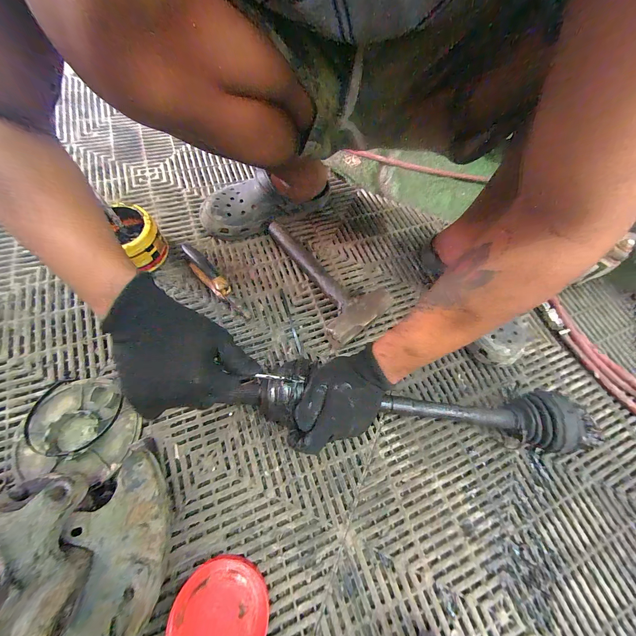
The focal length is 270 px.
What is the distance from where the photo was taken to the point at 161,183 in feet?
1.772

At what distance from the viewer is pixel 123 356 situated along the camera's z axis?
0.821ft

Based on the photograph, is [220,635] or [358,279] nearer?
[220,635]

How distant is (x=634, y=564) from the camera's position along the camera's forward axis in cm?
35.1

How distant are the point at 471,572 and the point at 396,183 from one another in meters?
0.705

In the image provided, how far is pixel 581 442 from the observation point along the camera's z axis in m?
0.351

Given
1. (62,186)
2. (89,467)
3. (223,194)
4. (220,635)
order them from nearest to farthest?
(62,186) < (220,635) < (89,467) < (223,194)

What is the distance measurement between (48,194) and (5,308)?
0.308 metres

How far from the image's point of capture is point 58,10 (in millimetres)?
149

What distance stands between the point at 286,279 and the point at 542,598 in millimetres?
552

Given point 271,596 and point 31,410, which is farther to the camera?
point 31,410

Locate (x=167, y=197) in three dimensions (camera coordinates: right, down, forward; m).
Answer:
(-0.293, -0.236, 0.522)

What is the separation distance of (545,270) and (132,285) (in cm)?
34.0

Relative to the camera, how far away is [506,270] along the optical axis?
0.214m

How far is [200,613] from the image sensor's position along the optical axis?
0.950 ft

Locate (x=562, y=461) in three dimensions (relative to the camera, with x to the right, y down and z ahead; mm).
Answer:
(370, 216, 404)

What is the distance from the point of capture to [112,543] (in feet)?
0.801

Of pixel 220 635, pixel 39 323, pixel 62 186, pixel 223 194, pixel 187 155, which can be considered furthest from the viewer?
pixel 187 155

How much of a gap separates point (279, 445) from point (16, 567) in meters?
0.247

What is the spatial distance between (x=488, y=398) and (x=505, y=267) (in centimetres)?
30.3

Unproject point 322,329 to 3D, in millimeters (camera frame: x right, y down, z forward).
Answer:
(7, 20, 458)

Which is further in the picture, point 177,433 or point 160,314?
point 177,433

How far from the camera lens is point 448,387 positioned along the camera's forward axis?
1.428 feet
